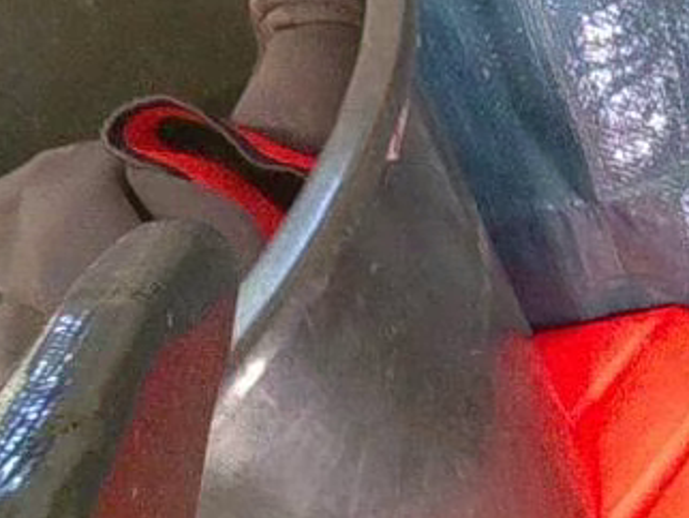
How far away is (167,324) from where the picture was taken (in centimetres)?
7.9

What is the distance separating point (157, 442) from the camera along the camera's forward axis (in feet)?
0.245

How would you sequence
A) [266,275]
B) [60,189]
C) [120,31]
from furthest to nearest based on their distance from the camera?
[120,31] > [60,189] > [266,275]

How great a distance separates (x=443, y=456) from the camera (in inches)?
9.36

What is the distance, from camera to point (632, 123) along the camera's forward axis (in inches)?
13.99

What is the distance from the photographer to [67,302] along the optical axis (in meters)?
0.079

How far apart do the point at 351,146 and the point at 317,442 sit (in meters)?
0.065

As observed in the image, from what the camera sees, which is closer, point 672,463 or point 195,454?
point 195,454

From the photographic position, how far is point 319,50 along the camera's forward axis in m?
0.267

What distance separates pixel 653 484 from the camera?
1.253ft

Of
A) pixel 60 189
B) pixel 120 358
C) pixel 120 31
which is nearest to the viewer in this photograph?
pixel 120 358

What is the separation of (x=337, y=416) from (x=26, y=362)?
0.126 m

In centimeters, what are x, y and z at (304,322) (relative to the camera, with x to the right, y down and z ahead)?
(-0.8, 1.2, 17.5)

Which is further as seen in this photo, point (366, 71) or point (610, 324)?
point (610, 324)

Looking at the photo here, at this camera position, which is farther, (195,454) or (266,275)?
(266,275)

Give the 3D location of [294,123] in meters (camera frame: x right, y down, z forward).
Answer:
(-0.015, -0.041, 0.258)

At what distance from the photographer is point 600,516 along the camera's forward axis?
38.0 cm

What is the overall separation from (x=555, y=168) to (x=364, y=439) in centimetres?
21.0

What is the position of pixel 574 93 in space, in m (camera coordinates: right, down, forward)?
(0.095, -0.068, 0.348)

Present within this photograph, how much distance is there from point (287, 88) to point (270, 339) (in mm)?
127

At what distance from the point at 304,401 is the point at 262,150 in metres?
0.085

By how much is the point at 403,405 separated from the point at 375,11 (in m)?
0.096

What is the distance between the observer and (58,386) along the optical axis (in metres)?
0.068
